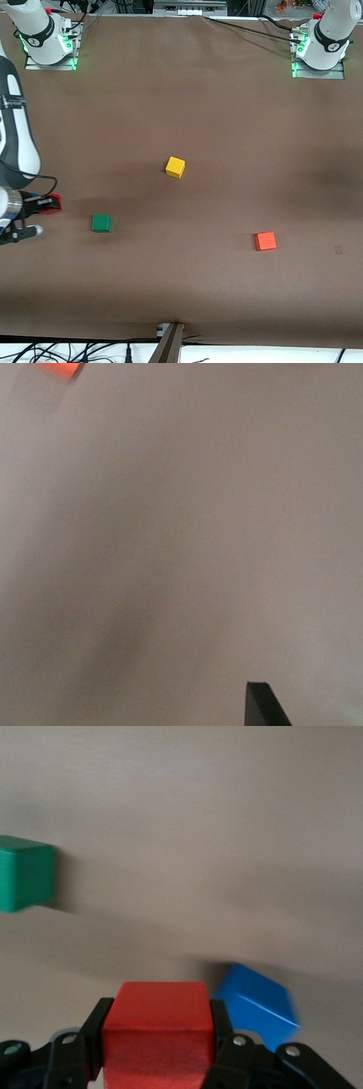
**From where this photo was taken, how far away is the surface at [209, 705]? Tell me briefly.**
Roughly 57.0 cm.

**Compute the norm of the vector from the surface at [2, 466] to the surface at [101, 586]. Tell me briefly.**
Best guess: 16.8 cm.

**Compute the depth of the surface at [313, 589] in camera coordinates. Tell me briefly.**
Close to 61.8 cm.

**How much distance separates the camera from the surface at [70, 487]? Tell me briefly.**
Approximately 47.7 cm.

